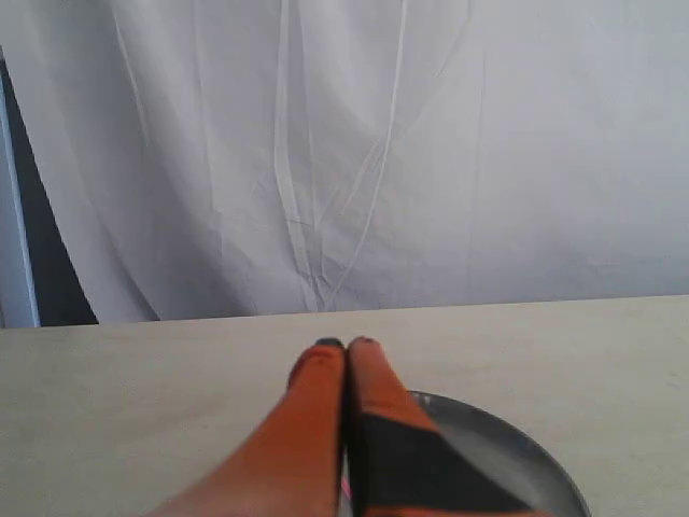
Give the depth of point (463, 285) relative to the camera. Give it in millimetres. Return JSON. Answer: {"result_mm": 749}
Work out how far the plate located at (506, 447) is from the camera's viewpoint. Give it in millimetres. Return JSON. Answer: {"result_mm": 407}
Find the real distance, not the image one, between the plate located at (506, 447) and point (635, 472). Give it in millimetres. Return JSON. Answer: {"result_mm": 98}
